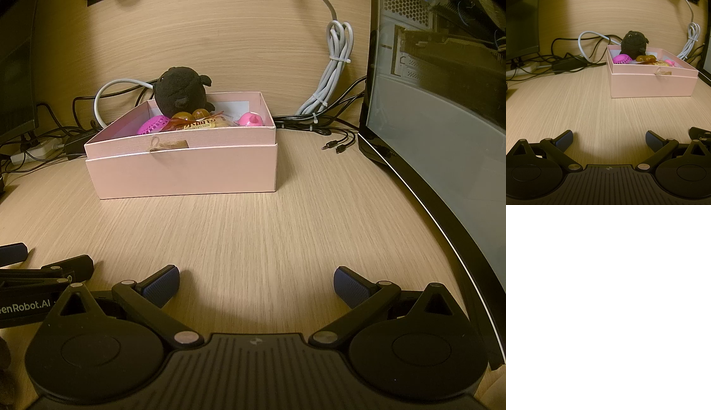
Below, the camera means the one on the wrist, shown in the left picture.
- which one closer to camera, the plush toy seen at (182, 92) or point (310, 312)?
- It looks like point (310, 312) is nearer.
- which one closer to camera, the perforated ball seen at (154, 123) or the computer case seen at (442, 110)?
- It looks like the computer case is nearer.
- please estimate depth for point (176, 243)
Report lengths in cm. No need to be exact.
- I'd say 18 cm.
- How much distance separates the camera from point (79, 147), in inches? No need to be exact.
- Roughly 13 in.
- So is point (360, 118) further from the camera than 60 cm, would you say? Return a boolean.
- False
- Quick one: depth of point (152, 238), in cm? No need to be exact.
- 18 cm.
